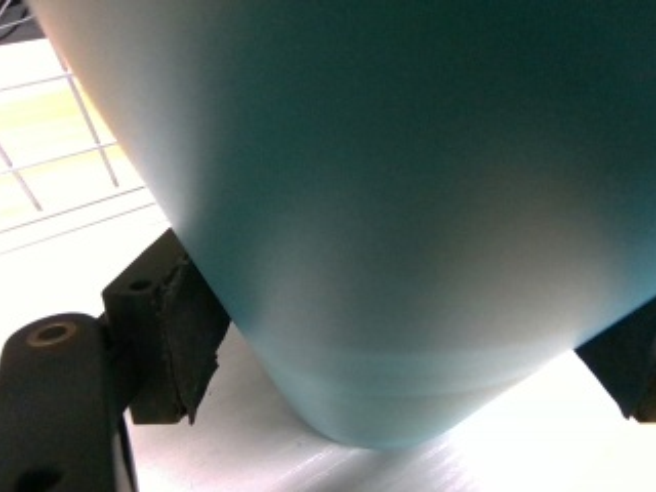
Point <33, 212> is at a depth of 19.3 cm.
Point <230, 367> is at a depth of 15.8 cm.
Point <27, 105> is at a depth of 23.6 cm.
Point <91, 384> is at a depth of 6.0 cm.
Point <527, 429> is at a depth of 14.5 cm.
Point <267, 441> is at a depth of 14.4 cm.
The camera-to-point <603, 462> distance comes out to 13.8 cm.
